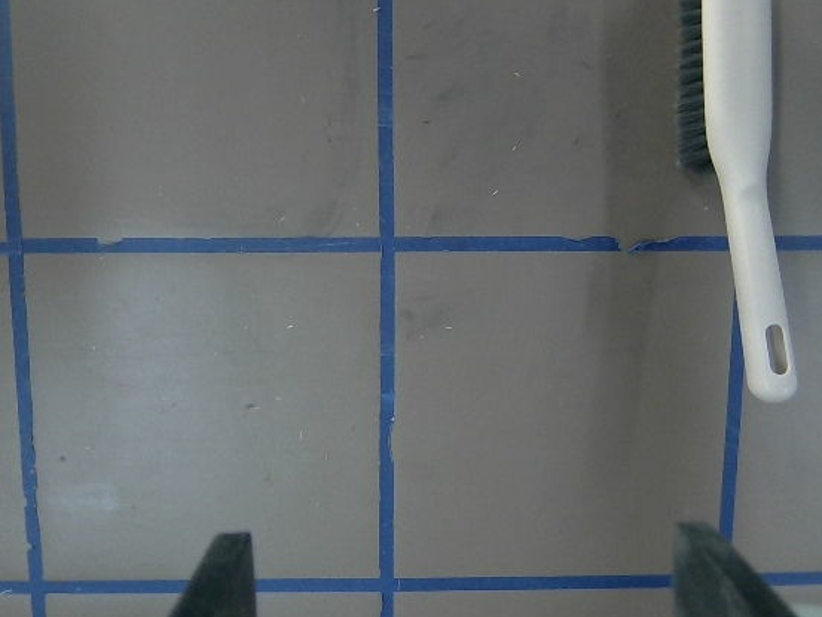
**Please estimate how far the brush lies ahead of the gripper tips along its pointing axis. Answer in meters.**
Approx. 0.244 m.

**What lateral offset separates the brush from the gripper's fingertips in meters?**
Right by 0.165 m.

